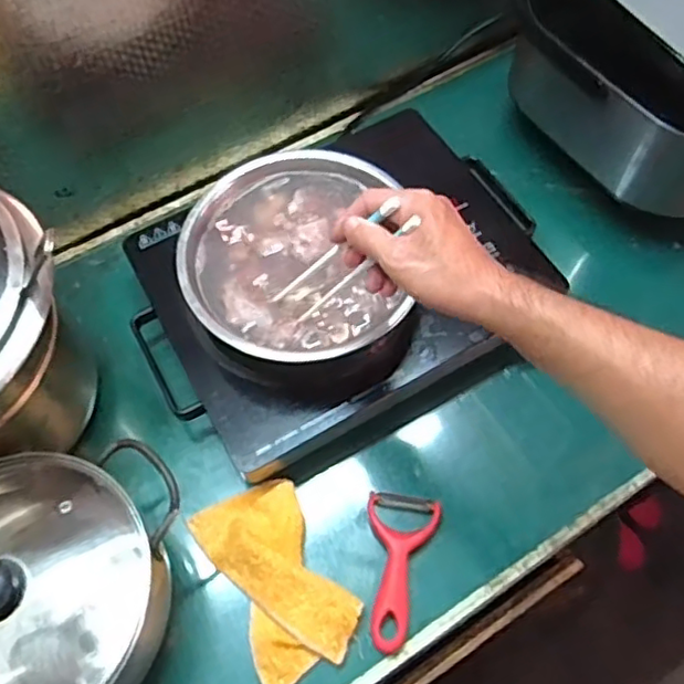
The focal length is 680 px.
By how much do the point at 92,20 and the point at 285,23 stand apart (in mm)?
225

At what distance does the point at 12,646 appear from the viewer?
0.630 metres

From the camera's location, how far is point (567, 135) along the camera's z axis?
0.798 metres

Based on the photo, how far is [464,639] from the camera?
2.224 ft

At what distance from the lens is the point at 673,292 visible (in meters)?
0.859

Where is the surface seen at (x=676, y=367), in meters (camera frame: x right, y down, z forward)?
(0.195, 0.014, 0.395)

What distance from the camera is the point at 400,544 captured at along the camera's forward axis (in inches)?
25.52

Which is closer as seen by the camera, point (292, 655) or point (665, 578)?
point (292, 655)

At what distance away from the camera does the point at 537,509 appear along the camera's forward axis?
68.0 centimetres

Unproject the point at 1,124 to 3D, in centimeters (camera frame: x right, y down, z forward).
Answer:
(-36.1, -23.2, 71.9)

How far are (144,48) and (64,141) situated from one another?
0.503 ft

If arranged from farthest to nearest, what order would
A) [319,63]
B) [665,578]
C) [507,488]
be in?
[665,578] → [319,63] → [507,488]

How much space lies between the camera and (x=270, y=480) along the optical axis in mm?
680

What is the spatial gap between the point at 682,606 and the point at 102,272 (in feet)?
4.263

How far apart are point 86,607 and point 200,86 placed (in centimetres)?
56.2

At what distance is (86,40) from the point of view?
2.136ft

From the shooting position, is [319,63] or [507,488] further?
[319,63]

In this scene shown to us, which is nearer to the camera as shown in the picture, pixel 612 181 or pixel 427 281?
pixel 427 281

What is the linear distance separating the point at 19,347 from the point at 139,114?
0.350 metres

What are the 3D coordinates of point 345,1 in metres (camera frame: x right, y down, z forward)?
(0.004, -0.406, 0.792)

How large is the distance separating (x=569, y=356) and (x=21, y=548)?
0.519 metres

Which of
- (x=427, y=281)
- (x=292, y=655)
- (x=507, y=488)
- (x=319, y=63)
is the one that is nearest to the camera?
(x=427, y=281)

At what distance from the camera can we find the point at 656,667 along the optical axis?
1450 millimetres
